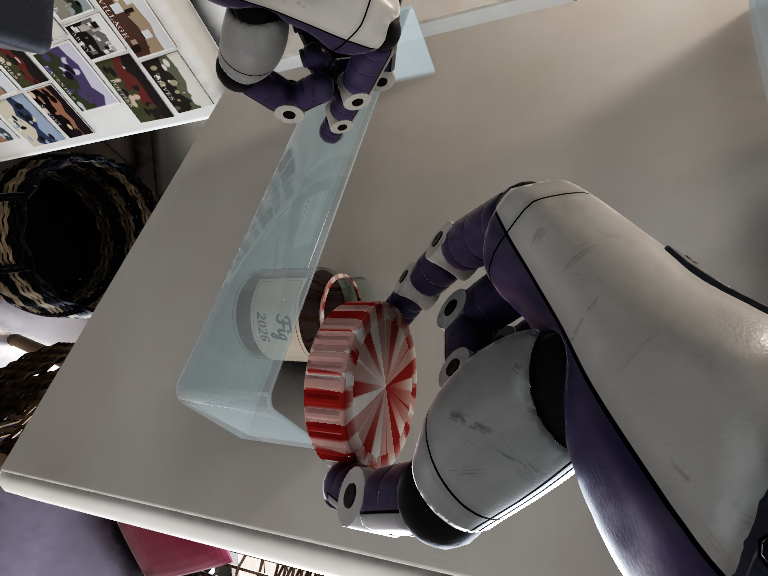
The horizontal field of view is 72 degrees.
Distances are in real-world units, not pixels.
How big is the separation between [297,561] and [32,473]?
0.938ft

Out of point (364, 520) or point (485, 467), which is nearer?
point (485, 467)

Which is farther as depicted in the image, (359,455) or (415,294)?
(415,294)

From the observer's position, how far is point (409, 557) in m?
0.312

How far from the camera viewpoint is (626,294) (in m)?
0.089

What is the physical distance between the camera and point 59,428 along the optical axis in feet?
1.611

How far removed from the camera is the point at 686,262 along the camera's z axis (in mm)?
99

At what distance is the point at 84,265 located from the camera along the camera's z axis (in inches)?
56.30

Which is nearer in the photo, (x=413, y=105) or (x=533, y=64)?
(x=533, y=64)

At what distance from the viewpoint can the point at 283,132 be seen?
2.095ft

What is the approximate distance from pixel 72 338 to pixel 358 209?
4.013ft

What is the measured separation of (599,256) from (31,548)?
1.037 m

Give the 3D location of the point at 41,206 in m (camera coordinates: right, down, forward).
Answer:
(-0.865, -0.206, 1.328)

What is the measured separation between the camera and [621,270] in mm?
95

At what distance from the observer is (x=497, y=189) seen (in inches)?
17.80

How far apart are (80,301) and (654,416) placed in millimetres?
1493

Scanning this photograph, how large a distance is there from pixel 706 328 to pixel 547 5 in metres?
0.682

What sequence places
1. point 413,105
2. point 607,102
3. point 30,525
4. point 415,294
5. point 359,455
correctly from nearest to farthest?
1. point 359,455
2. point 415,294
3. point 607,102
4. point 413,105
5. point 30,525

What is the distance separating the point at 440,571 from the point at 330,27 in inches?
11.50

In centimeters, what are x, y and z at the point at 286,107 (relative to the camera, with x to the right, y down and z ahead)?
(-5.3, -9.9, 28.7)

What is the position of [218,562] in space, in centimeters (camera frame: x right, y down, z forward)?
(-32.3, 53.6, 102.6)

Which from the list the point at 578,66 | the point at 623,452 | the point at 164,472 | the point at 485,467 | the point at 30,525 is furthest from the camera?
the point at 30,525

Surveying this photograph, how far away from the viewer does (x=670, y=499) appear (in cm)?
6.7
